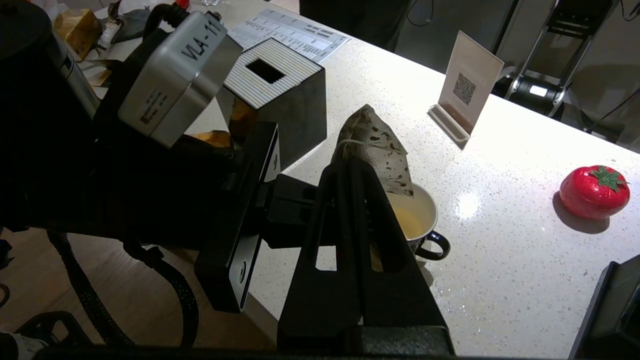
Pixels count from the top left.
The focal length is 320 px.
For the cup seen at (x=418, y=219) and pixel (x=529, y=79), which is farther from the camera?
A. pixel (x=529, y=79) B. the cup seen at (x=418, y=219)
A. pixel (x=529, y=79)
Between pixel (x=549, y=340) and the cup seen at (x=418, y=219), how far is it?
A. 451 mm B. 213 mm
B. 213 mm
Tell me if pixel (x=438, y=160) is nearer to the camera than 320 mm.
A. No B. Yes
A. No
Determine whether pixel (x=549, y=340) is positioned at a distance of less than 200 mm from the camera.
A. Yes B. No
B. No
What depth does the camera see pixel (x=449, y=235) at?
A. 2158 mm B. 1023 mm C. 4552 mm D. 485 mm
D. 485 mm
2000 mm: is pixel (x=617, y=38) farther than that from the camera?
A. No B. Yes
A. No
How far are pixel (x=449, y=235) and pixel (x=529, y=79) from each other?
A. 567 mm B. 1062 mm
B. 1062 mm
